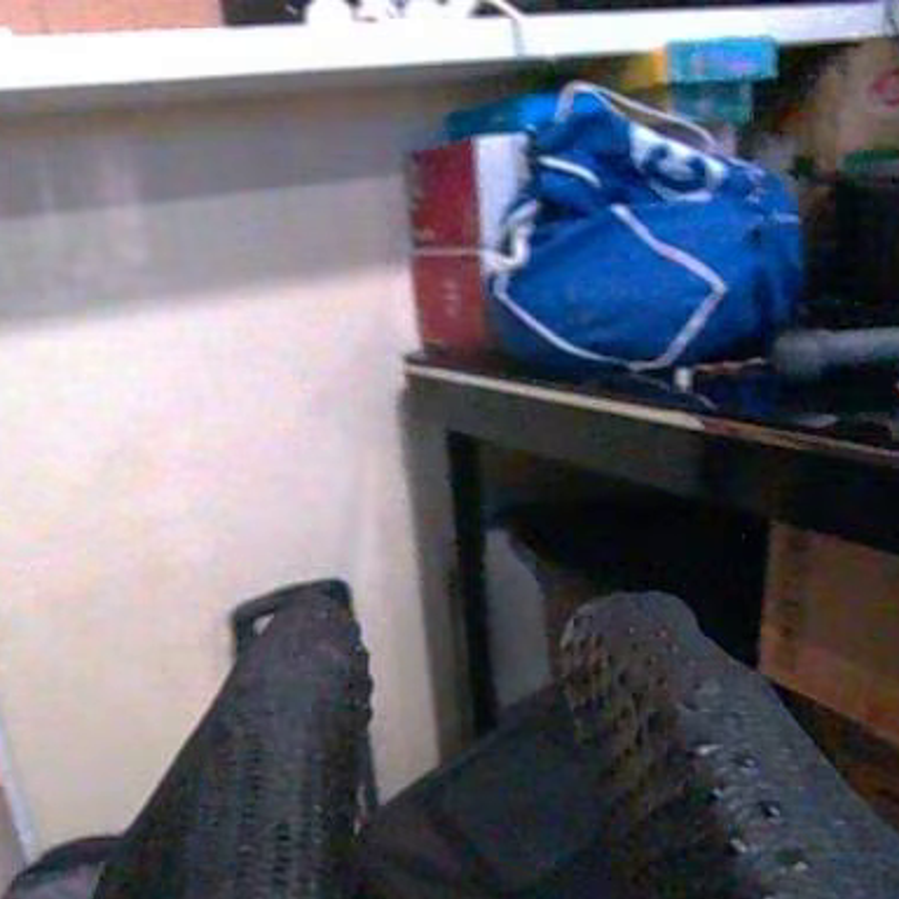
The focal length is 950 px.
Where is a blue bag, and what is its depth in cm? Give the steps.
Position in the image: (649, 256)
Edges: (511, 208), (796, 301)
Span in pixels = sqrt((796 - 511)**2 + (301 - 208)**2) = 300 px
Physical span ~ 25.7 cm
Distance from the camera = focal length * physical span / span in pixels = 950 * 25.7 / 300 = 81.4 cm
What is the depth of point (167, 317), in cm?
91.9
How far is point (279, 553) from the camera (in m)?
1.024
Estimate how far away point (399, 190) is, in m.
0.983
